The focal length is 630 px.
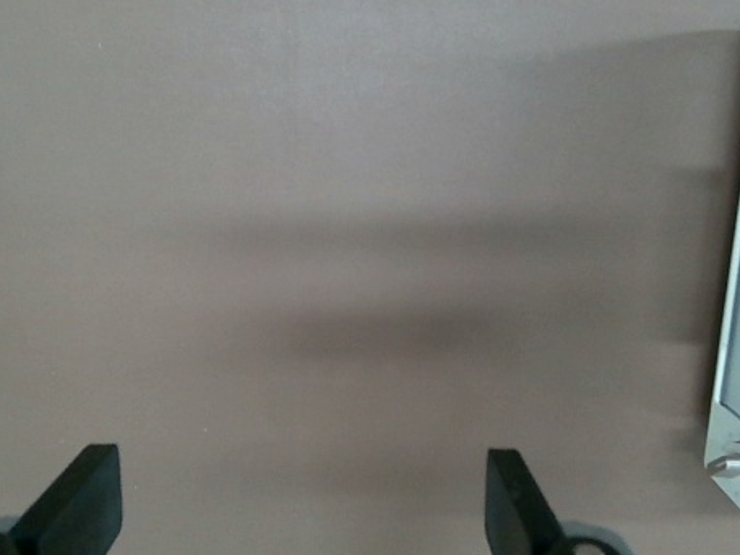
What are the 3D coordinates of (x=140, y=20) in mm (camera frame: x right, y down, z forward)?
(-183, -205, 478)

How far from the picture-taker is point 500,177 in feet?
1.665

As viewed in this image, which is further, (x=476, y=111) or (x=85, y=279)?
(x=85, y=279)

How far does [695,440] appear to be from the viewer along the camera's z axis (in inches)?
22.13

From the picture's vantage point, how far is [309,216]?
0.515 m

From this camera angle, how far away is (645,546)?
587 millimetres

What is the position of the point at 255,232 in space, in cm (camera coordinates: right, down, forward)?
(-9.6, -3.8, 51.9)

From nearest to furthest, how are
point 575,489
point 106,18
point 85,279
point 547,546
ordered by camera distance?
point 547,546, point 106,18, point 85,279, point 575,489

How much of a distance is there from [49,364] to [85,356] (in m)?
0.034

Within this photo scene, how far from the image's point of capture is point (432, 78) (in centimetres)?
48.9

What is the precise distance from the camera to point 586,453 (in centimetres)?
56.5

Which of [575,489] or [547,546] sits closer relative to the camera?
[547,546]

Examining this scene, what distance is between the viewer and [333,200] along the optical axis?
1.679 feet

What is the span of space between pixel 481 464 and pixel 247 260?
10.77 inches

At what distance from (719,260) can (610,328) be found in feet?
0.344

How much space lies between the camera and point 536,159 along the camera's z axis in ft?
1.654

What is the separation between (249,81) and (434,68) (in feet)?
0.485

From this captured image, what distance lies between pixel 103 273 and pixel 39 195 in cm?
8.3

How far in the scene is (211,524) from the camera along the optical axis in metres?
0.583

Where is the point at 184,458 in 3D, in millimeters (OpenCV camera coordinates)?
(-167, 162, 567)

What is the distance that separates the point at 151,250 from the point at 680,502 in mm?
516

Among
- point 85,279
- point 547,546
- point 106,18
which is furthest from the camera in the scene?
point 85,279
